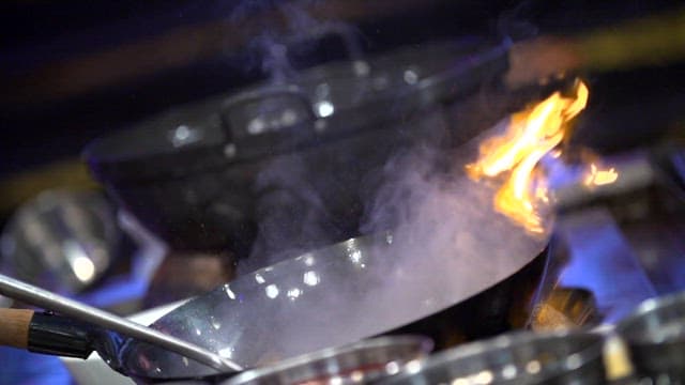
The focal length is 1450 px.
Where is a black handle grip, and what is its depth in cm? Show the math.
Location: (60, 336)
Opposite edges: (29, 329), (92, 343)
Span in pixels = √((92 − 29)² + (343 − 329)²) = 65 px
Real span ≈ 4.5 cm
Distance from the camera = focal length × real span ÷ span in pixels = 1450 × 4.5 ÷ 65 = 100.4 cm
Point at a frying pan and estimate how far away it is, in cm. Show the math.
Location: (349, 293)
Opposite edges: (121, 357), (542, 239)
Span in pixels = √((542 − 121)² + (357 − 239)²) = 437 px
Real span ≈ 34.6 cm
Distance from the camera = focal length × real span ÷ span in pixels = 1450 × 34.6 ÷ 437 = 114.8 cm
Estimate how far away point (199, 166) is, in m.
1.266
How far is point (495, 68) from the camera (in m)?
1.266
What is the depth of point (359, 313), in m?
1.147
